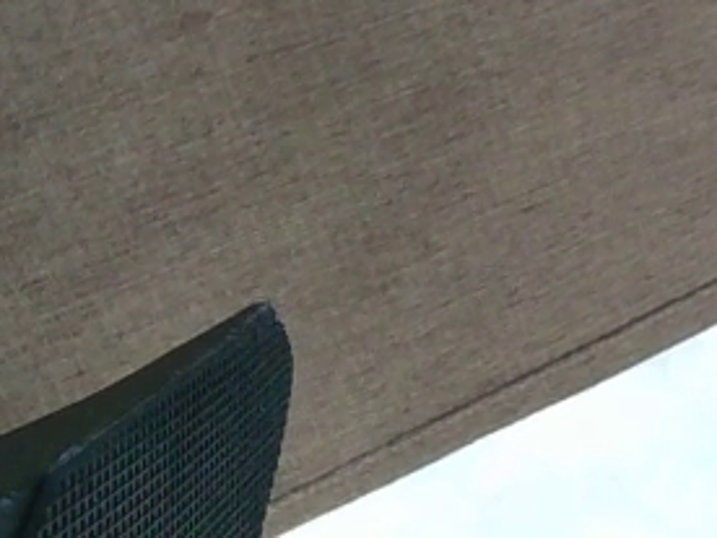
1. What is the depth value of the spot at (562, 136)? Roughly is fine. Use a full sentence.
The z-distance from the camera to the spot at (562, 136) is 28 cm.
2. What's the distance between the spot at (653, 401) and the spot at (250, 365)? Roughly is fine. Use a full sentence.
The 3D distance between the spot at (653, 401) and the spot at (250, 365) comes to 19 cm.
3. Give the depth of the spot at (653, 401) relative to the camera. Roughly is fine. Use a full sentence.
Measured from the camera, the spot at (653, 401) is 31 cm away.
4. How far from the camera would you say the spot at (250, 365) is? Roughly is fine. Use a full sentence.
From the lens, the spot at (250, 365) is about 14 cm away.
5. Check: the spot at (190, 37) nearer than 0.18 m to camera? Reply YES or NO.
NO
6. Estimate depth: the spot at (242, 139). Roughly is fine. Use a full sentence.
The spot at (242, 139) sits 26 cm from the camera.
